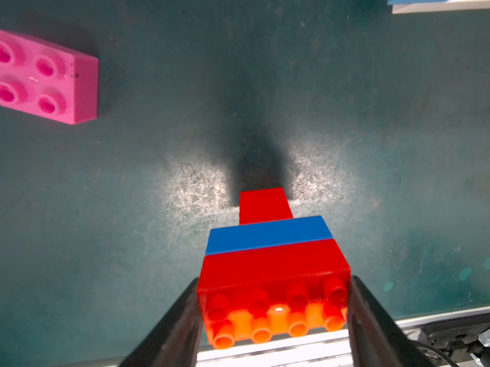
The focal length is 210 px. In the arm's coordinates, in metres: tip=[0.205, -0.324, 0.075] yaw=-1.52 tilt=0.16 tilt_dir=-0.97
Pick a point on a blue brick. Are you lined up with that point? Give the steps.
Blue brick: pixel (307, 229)
Spot straight below the gripper: (273, 294)
Gap right in the image ≈ 0.018 m
Gap up in the image ≈ 0.023 m
Image right, in the arm's axes = (cos(yaw), sin(yaw)) = (cos(-1.52), sin(-1.52)) = (0.051, -0.999)
Image up, in the arm's axes = (-sin(yaw), cos(yaw)) = (0.999, 0.051)
Move = gap right × image right + gap up × image up = 0.018 × (0.051, -0.999) + 0.023 × (0.999, 0.051) = (0.024, -0.017) m
Goal = tip + move = (0.205, -0.324) + (0.024, -0.017) = (0.229, -0.341) m
Distance to move = √(0.024² + (-0.017)²) = 0.029 m
Lined up (within 0.02 m)? 0.029 ≥ 0.02, so no
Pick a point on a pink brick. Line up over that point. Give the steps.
Pink brick: pixel (44, 75)
Spot straight below the gripper: (273, 294)
Gap right in the image ≈ -0.098 m
Gap up in the image ≈ 0.088 m
Image right, in the arm's axes = (cos(yaw), sin(yaw)) = (cos(-1.52), sin(-1.52)) = (0.051, -0.999)
Image up, in the arm's axes = (-sin(yaw), cos(yaw)) = (0.999, 0.051)
Move = gap right × image right + gap up × image up = -0.098 × (0.051, -0.999) + 0.088 × (0.999, 0.051) = (0.083, 0.102) m
Goal = tip + move = (0.205, -0.324) + (0.083, 0.102) = (0.288, -0.222) m
Distance to move = √(0.083² + 0.102²) = 0.132 m
Lined up before moving (within 0.02 m)? 0.132 ≥ 0.02, so no
